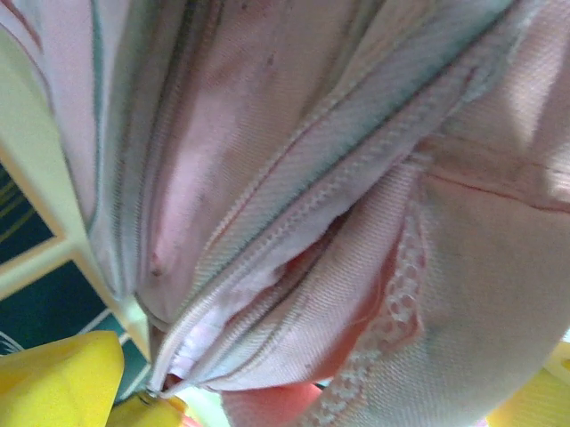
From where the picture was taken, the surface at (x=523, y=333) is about 3.0 inches away.
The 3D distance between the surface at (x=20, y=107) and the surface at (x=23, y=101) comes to 0.4 inches.
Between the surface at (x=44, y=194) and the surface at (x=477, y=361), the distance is 25.3 inches.
